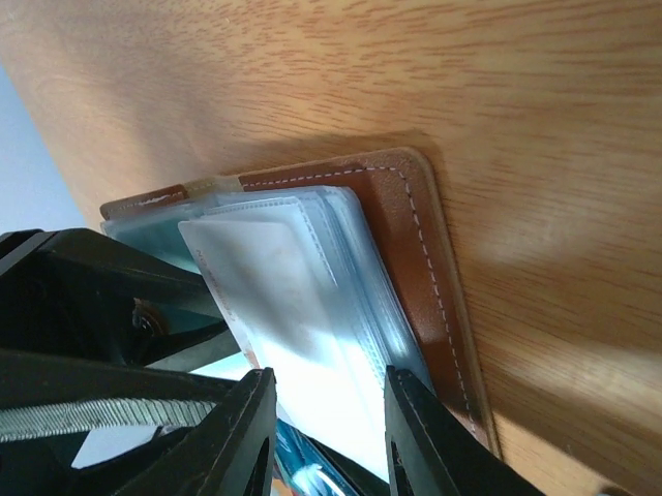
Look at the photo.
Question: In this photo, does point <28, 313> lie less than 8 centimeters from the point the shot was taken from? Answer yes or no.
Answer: No

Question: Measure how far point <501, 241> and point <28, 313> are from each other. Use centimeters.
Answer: Around 13.9 centimeters.

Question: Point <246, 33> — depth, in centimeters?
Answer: I'd say 8.8 centimeters.

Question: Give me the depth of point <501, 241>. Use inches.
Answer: 2.5 inches or so.

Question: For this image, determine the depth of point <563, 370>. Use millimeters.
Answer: Its depth is about 66 millimeters.

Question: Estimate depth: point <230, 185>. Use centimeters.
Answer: Roughly 12.1 centimeters from the viewpoint.

